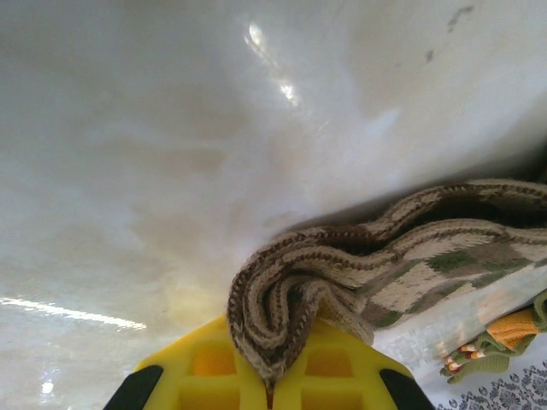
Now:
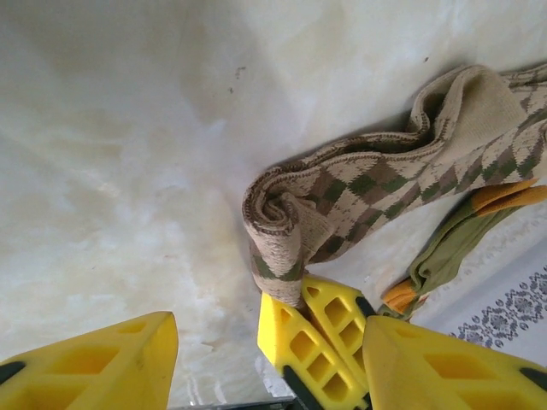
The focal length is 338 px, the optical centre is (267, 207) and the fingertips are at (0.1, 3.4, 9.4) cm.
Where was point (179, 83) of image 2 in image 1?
[348, 37]
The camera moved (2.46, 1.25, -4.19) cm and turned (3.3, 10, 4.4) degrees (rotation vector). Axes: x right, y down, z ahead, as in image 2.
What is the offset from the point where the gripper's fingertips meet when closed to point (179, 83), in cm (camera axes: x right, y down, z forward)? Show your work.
Match in image 1: (348, 37)
Lens distortion: small
With the camera's turn undone = (348, 37) rotated by (-3.3, -10, -4.4) degrees = (274, 61)
Disparity in x = 274 − 179 = 95 px
Pixels from centre = 274 − 267 = 7 px
Depth = (focal length × move right − pixels from centre × move ahead) ÷ disparity = (338 × 2.46 − 7 × (-4.19)) ÷ 95 = (831.48 − (-29.33)) ÷ 95 = 860.81 ÷ 95 = 9.1 cm
Right of the camera = (x − centre x) × depth ÷ focal length = (179 − 267) × 9.1 ÷ 338 = -2.4 cm
Down from the camera = (y − centre y) × depth ÷ focal length = (83 − 207) × 9.1 ÷ 338 = -3.3 cm
Offset = (right, down, depth) − fingertips = (-2.4, -3.3, 9.1) − (0.1, 3.4, 9.4) = (-2.5, -6.7, -0.3) cm
Between the fingers? no
